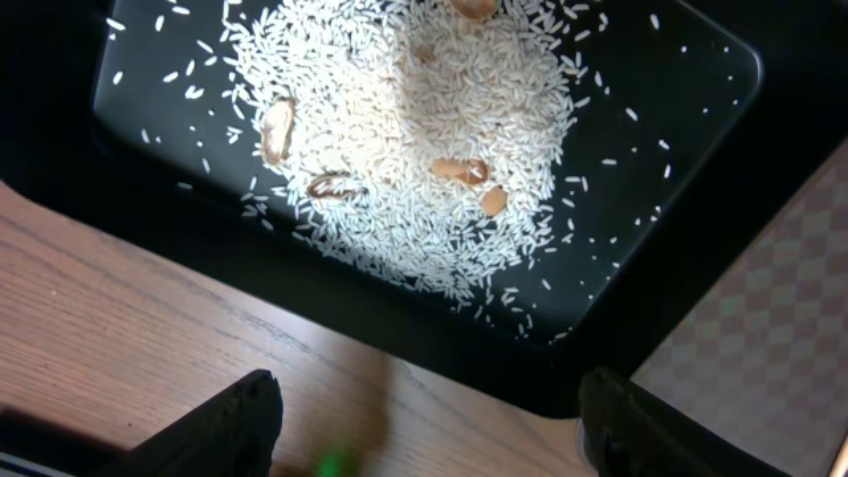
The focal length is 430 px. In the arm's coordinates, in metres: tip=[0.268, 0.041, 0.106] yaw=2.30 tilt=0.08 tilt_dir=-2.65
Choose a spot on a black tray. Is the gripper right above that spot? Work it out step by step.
Black tray: pixel (74, 163)
Spot straight below the gripper: (421, 221)
Error right in the picture ≈ -0.145 m
Error up in the picture ≈ 0.029 m
Picture right, in the arm's axes = (cos(yaw), sin(yaw)) = (cos(2.30), sin(2.30)) = (-0.666, 0.746)
Picture up, in the arm's axes = (-sin(yaw), cos(yaw)) = (-0.746, -0.666)
Move = error right × picture right + error up × picture up = -0.145 × (-0.666, 0.746) + 0.029 × (-0.746, -0.666) = (0.075, -0.127) m
New position = tip + move = (0.268, 0.041) + (0.075, -0.127) = (0.343, -0.086) m
Length of the move = √(0.075² + (-0.127)²) = 0.147 m
Lined up (within 0.02 m)? 0.147 ≥ 0.02, so no
